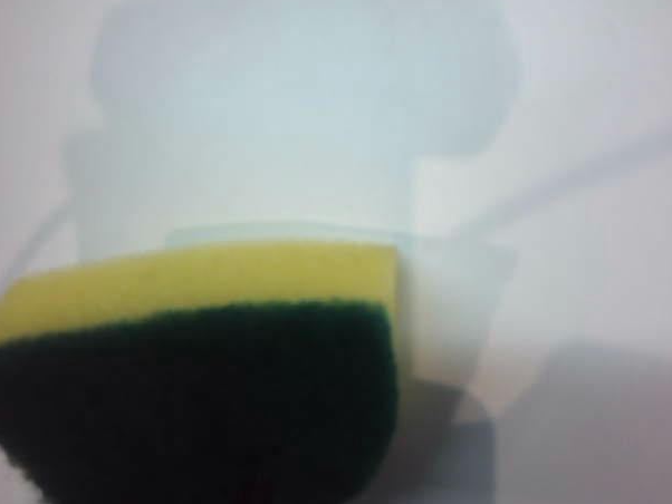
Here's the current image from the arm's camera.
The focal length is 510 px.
How far is point column 92, row 156 from me, looking through this camera? Roughly is fine. Say it as you would aloud.
Four inches
Please tell me the depth of point column 337, row 433 as seen from the camera. Roughly is fine. Say it as you would aloud.
Four inches
Report the depth value at point column 29, row 503. Roughly is fine. Say it as you would aloud.
Five inches
Need to know the nearer one: point column 186, row 99 or point column 572, row 278.
Point column 572, row 278
What distance separates point column 353, row 19 from the camera? Roughly is fine. Say it as you would aloud.
Three inches
From this vantage point, how far off is point column 326, row 77? Roughly is fine. Say it as you would aloud.
Four inches
